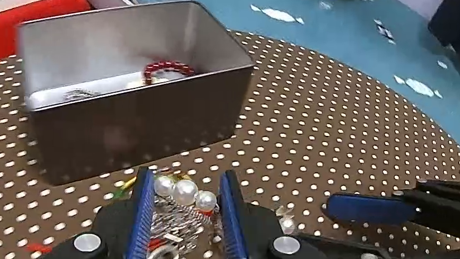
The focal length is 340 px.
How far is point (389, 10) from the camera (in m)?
1.267
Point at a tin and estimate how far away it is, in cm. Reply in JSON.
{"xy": [130, 119], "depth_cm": 19.5}
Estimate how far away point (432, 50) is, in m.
1.070
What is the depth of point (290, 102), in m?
0.298
